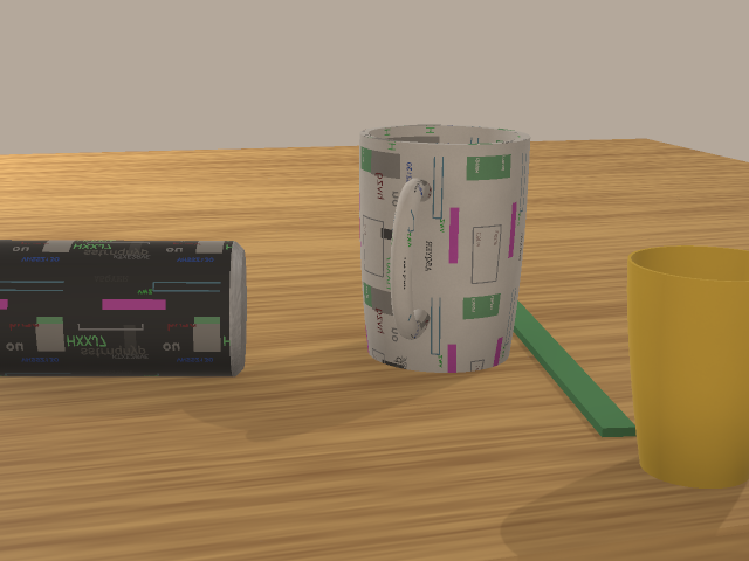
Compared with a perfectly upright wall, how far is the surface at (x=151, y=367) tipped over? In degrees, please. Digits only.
44

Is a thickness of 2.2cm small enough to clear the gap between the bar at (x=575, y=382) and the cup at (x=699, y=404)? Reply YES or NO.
NO

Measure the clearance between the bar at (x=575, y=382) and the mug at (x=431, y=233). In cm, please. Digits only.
1.1

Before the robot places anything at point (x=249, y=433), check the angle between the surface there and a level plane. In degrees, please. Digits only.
0

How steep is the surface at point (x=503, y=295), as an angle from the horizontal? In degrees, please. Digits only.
86

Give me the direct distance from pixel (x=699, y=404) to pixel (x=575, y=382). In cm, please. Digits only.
12.8

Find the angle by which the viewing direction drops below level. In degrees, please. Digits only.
13

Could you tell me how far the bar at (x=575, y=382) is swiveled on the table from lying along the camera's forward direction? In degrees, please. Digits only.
7

